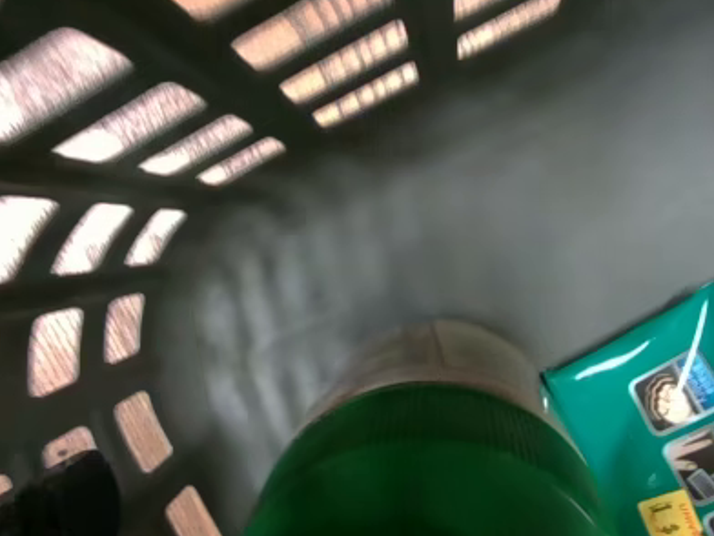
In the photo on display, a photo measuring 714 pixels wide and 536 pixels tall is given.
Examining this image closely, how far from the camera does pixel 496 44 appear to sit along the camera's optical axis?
13.5 centimetres

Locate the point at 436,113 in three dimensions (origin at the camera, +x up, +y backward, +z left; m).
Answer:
(0.041, -0.156, -0.021)

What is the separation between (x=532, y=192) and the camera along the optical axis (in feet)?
0.512

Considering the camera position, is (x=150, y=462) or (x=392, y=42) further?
(x=150, y=462)

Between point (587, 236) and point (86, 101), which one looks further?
point (587, 236)

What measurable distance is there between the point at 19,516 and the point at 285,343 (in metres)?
0.100

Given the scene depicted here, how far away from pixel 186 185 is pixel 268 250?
38 mm

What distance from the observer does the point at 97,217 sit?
0.121 m

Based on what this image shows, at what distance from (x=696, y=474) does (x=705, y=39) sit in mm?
110

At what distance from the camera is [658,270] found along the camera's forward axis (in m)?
0.153

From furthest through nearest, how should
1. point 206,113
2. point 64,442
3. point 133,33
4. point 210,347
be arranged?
point 210,347 > point 64,442 > point 206,113 > point 133,33

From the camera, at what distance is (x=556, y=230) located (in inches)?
6.15

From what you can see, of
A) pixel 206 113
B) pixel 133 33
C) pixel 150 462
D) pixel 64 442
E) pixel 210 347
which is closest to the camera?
pixel 133 33

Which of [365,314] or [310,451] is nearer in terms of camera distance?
[310,451]

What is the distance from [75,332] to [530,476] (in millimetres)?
101

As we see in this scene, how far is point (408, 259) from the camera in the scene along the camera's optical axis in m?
0.164

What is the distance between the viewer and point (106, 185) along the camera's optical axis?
0.113 m

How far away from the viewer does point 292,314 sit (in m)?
0.171

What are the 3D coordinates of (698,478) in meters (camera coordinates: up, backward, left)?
(-0.051, -0.132, -0.082)

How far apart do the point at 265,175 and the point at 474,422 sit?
0.093 m

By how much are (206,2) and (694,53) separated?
12.9cm

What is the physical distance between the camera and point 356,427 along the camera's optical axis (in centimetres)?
9.3

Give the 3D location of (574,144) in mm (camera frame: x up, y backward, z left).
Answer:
(33, -153, -58)
